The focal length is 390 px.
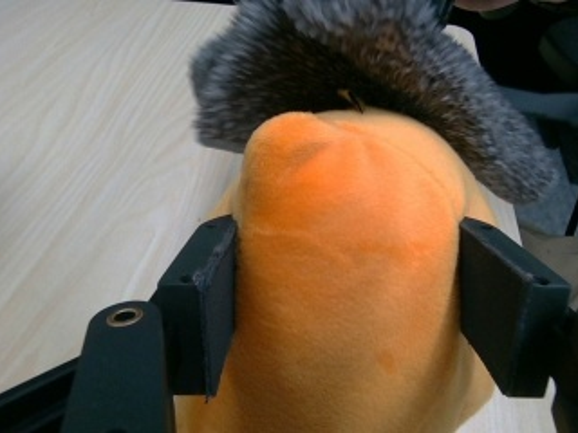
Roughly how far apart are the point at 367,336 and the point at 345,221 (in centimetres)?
2.5

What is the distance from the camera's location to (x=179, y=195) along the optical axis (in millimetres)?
272

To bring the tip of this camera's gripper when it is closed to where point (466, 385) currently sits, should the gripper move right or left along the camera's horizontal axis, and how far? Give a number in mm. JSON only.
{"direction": "right", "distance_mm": 29}

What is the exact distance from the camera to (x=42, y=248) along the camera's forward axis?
0.24m

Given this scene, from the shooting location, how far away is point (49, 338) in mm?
208

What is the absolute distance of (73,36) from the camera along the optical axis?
424 millimetres

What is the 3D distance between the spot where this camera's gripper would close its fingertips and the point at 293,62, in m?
0.07

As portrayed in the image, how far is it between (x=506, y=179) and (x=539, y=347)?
0.319 ft

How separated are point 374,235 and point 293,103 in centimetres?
7.6

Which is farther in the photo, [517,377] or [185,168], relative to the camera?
[185,168]

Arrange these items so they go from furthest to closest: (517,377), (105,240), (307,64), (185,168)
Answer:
(185,168) → (105,240) → (307,64) → (517,377)

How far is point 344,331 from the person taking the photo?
0.269 ft

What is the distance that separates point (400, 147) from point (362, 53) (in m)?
0.04

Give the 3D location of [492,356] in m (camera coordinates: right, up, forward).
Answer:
(0.041, -0.028, 0.077)

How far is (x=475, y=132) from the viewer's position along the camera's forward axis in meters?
0.14

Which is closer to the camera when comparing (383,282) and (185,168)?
(383,282)

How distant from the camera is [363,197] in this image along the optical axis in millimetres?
85

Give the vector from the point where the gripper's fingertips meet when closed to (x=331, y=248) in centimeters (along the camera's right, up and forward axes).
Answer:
(-0.6, 0.1, -2.9)

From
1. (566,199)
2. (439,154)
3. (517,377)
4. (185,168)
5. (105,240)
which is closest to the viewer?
(517,377)

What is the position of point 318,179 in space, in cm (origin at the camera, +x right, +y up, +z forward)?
(0.7, 0.8, 8.6)

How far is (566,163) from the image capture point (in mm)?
1217

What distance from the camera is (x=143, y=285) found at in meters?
0.23

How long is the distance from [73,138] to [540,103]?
1.49 meters

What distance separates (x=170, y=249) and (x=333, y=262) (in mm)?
178

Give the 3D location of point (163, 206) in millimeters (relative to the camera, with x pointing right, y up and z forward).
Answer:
(-83, 7, 265)

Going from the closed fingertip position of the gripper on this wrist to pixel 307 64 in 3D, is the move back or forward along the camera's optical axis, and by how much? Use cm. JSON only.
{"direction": "forward", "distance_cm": 1.9}

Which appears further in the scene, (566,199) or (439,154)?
(566,199)
